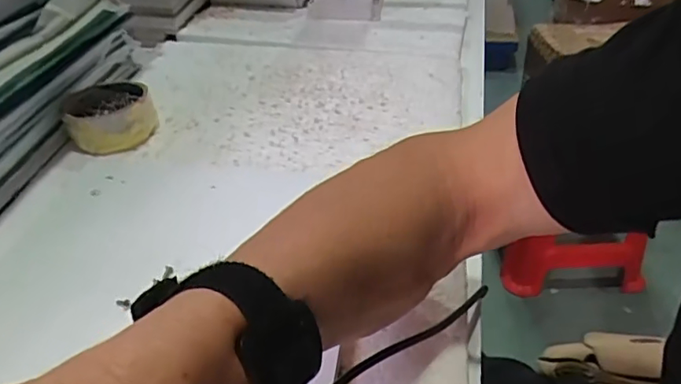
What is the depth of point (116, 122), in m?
0.550
